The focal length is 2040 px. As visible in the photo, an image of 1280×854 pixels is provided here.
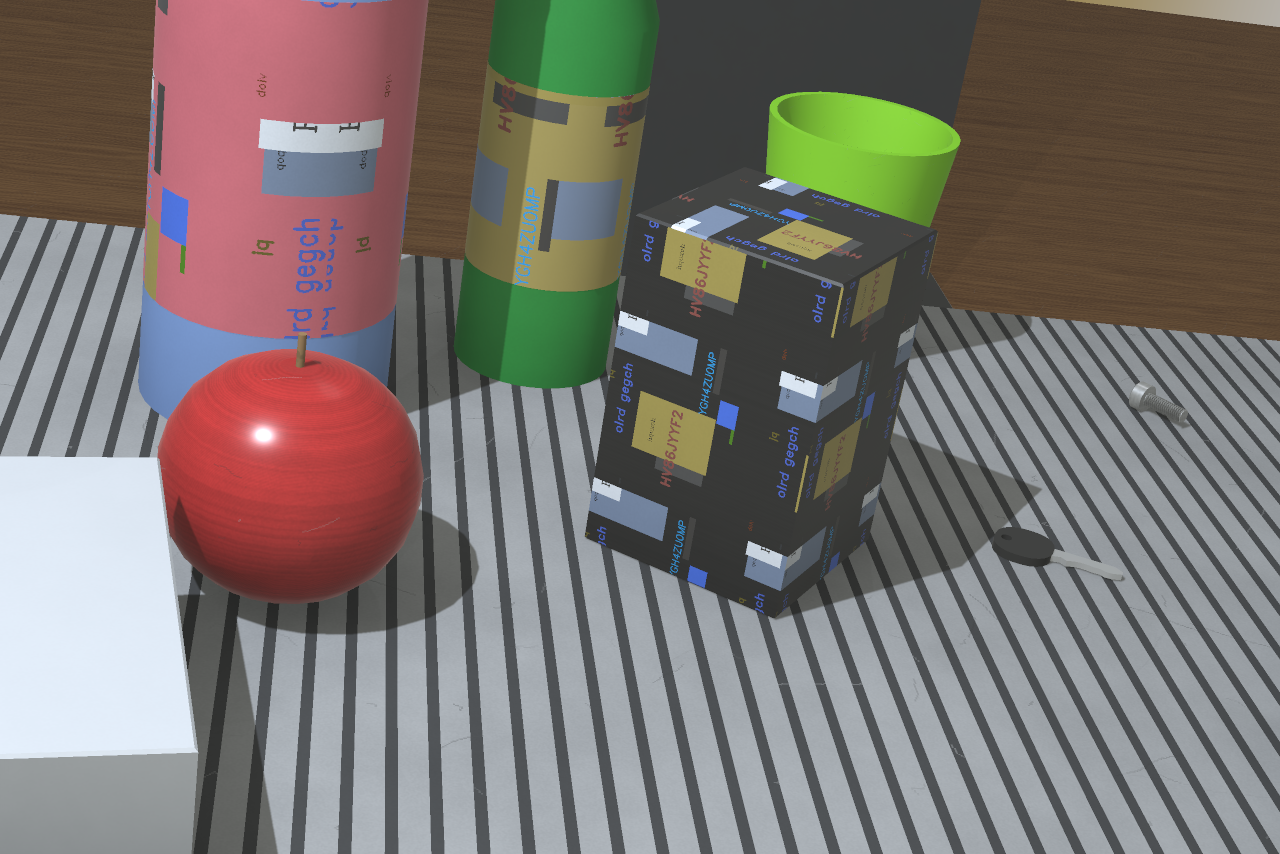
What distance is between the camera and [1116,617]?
26.73 inches

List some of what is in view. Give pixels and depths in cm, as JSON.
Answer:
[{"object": "key", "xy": [1043, 552], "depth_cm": 70.6}, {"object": "bolt", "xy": [1149, 399], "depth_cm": 83.4}]

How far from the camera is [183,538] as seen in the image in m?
0.584

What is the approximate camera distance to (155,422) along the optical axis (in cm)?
70.1

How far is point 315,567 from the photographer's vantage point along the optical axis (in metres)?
0.579

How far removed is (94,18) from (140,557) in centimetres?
346.2

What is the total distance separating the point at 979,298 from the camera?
3151mm

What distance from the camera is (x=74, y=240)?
2.731 feet

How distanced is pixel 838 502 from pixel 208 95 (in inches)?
9.43

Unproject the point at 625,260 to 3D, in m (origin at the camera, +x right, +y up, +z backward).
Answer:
(-0.020, 0.235, -2.885)

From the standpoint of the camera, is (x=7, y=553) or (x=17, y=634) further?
(x=7, y=553)

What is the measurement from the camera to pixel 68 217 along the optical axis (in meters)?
2.894

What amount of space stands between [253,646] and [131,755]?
141 millimetres

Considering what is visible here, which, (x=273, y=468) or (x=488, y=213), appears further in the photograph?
(x=488, y=213)

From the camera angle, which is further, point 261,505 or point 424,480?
point 424,480

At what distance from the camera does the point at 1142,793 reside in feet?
1.926

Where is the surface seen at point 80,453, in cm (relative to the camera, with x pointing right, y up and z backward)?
(-18.4, -0.9, -67.3)

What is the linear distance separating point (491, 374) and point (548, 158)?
90 mm
